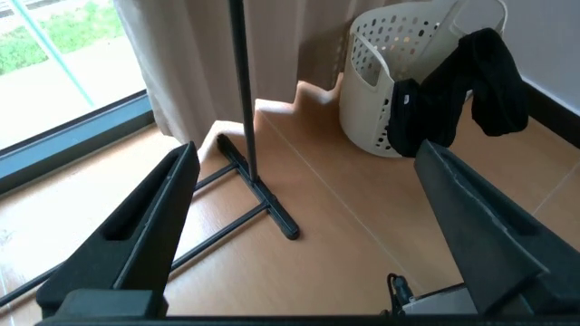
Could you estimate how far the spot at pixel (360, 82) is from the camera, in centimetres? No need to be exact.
Around 74 centimetres.
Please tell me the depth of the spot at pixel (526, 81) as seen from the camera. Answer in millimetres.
Around 1043 millimetres.
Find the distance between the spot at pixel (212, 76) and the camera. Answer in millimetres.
Around 792 millimetres.
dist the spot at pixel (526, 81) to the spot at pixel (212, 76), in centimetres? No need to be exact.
Around 109 centimetres.
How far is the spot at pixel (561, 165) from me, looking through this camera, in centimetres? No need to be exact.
Around 96 centimetres.
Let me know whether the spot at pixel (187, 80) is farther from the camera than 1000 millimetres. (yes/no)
No.
